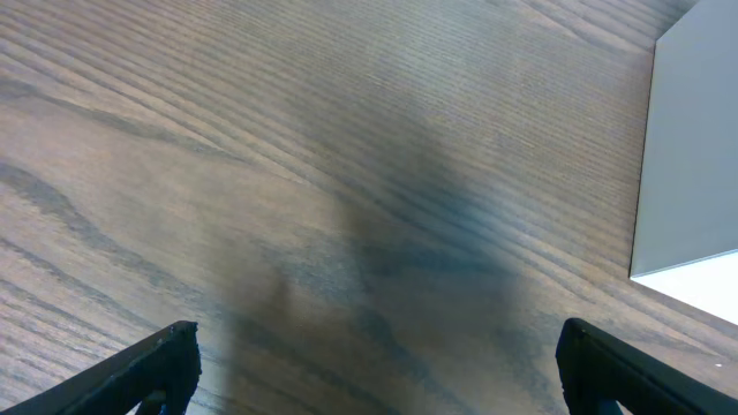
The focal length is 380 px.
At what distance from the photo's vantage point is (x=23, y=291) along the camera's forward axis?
0.16m

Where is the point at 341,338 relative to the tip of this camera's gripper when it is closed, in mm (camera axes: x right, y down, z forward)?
(-12, 24, 70)

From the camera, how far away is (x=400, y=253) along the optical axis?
0.18 m

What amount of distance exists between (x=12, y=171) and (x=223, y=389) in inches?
5.64

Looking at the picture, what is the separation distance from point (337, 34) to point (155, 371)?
0.684 feet

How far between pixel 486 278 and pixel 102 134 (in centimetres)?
20.5

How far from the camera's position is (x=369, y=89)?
8.58 inches

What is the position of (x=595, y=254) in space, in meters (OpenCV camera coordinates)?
(0.119, 0.024, 0.197)

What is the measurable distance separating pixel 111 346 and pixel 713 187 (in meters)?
0.27

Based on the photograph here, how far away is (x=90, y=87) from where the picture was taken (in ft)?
0.64

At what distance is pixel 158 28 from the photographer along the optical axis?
0.706 feet

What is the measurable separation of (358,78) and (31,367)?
0.660ft

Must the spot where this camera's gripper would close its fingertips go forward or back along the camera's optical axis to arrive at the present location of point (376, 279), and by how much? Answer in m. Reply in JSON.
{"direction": "forward", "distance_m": 0.082}

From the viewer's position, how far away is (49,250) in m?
0.16

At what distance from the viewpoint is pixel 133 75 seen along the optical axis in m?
0.20

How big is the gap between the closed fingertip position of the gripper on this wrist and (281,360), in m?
0.08

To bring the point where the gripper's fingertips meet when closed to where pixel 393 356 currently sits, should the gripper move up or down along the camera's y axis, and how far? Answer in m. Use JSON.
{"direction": "down", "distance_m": 0.032}

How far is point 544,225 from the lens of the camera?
20.0 centimetres

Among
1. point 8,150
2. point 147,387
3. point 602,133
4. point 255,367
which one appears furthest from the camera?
point 602,133

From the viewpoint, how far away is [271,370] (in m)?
0.16

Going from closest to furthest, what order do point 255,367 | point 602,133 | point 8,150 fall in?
point 255,367
point 8,150
point 602,133

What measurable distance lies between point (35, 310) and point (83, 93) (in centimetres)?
11.0

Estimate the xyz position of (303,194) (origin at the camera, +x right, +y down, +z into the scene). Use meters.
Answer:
(-0.034, -0.007, 0.188)

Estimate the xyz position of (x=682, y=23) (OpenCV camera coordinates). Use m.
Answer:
(0.206, -0.123, 0.246)

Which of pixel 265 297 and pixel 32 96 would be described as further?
pixel 32 96

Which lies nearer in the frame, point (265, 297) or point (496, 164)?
point (265, 297)

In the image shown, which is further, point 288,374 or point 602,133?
point 602,133
